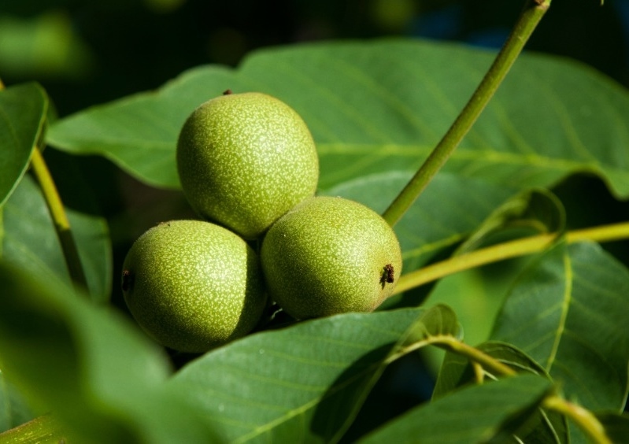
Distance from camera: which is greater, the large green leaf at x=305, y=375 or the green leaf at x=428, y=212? the green leaf
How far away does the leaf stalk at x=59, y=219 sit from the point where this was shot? approximately 15.4 inches
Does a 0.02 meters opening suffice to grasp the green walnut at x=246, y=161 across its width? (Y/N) N
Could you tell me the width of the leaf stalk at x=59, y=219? approximately 0.2 inches
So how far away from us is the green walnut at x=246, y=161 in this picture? approximately 14.3 inches
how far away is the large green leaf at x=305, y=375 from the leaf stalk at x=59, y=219 approximately 4.2 inches
